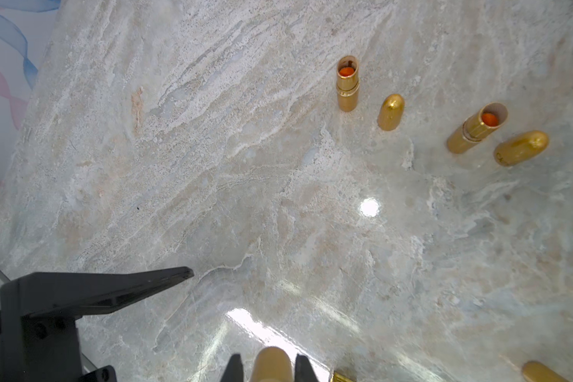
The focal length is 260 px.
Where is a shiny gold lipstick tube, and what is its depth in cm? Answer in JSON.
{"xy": [472, 132], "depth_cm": 18.3}
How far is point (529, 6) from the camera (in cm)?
21.2
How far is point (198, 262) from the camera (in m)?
0.297
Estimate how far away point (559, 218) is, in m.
0.203
